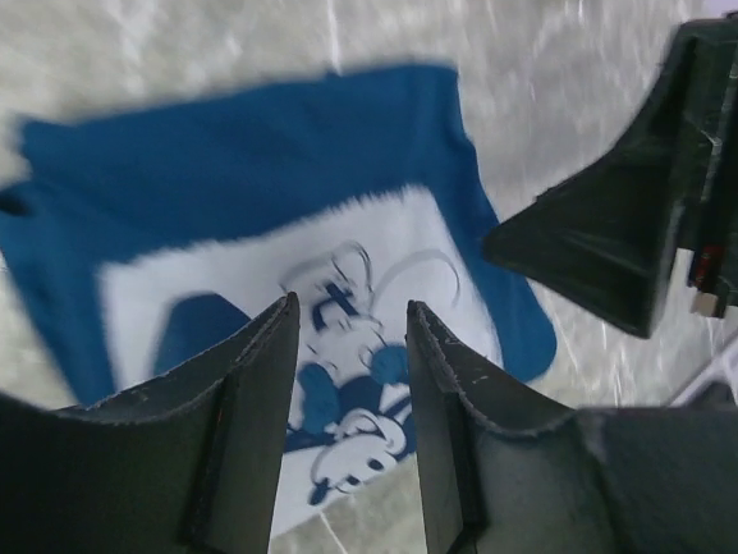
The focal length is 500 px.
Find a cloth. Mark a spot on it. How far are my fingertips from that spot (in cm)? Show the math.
Where the fingertips would meet: pixel (351, 309), depth ≈ 14.9 cm
Cloth: pixel (156, 227), depth ≈ 21.5 cm
Forward = object depth - fingertip depth = 21.5 - 14.9 = 6.6 cm
Right of the fingertips ≈ -8.7 cm
Down from the fingertips ≈ -2.8 cm
Straight-line distance = √(forward² + right² + down²) = √(6.6² + (-8.7)² + (-2.8)²) = 11.3 cm
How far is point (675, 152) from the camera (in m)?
0.145
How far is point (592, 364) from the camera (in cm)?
37.5
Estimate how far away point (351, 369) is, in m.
0.243
